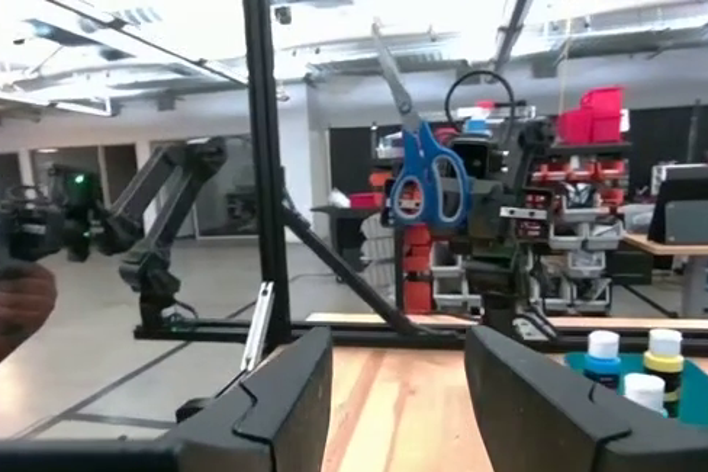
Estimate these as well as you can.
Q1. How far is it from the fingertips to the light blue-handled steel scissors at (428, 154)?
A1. approximately 14.8 inches

